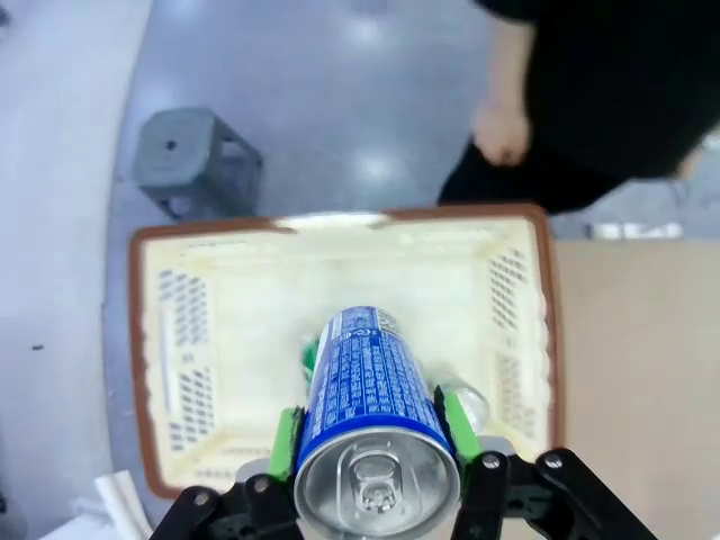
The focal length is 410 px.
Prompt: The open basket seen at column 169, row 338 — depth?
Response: about 394 millimetres

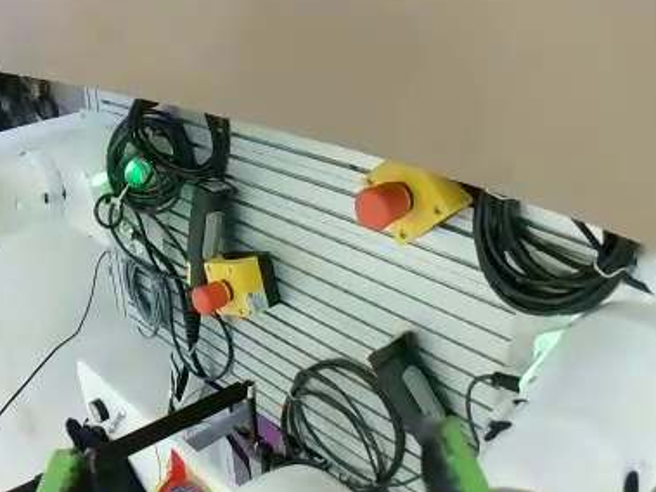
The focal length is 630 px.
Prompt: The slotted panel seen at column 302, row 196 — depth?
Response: about 740 millimetres

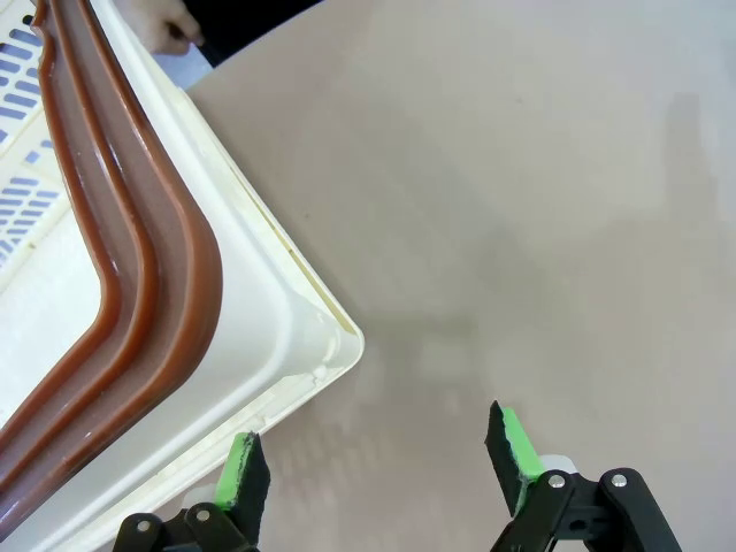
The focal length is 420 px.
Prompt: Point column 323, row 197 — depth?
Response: about 264 millimetres

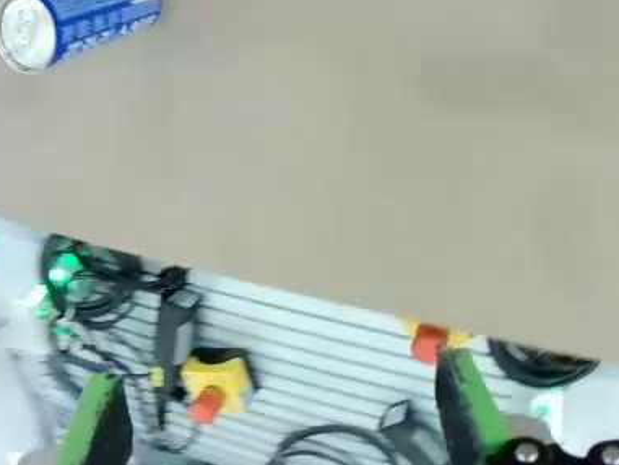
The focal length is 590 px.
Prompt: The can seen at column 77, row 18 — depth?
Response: about 328 millimetres

